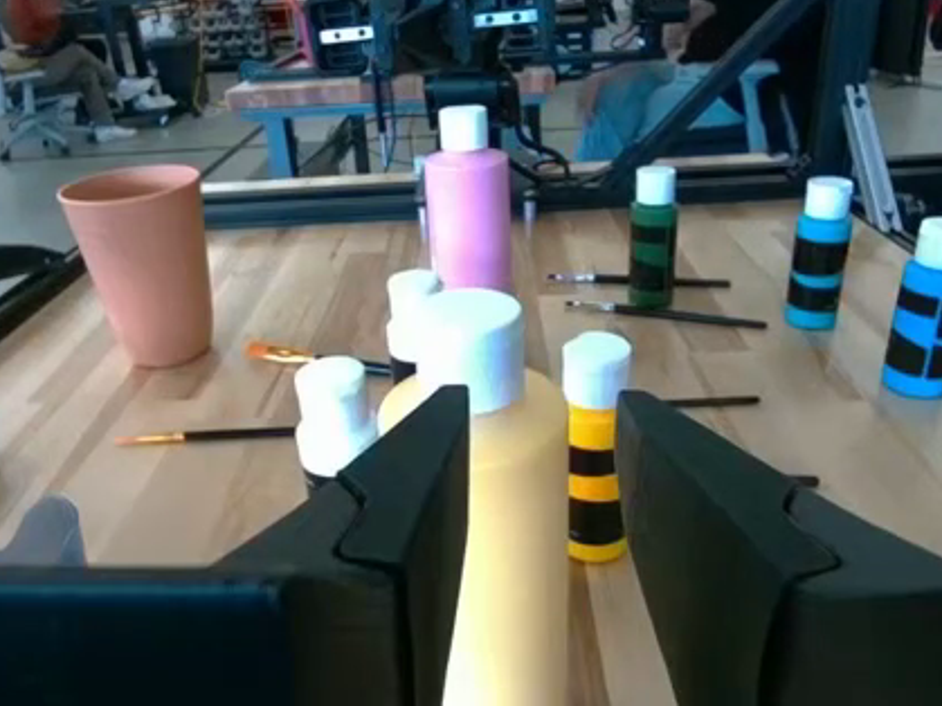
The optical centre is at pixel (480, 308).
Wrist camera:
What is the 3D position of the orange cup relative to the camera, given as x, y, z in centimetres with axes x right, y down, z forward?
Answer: (-20.8, -6.0, 43.3)
